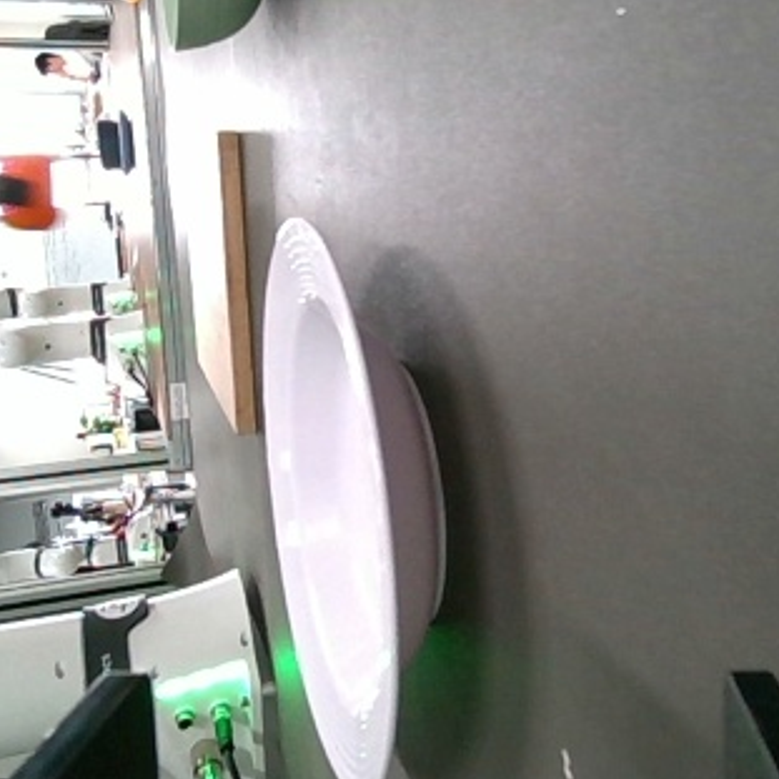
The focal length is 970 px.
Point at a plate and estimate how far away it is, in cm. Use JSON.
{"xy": [389, 577], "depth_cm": 28.0}
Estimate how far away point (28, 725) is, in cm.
79.6
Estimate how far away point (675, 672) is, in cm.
20.7
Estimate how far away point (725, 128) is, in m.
0.173
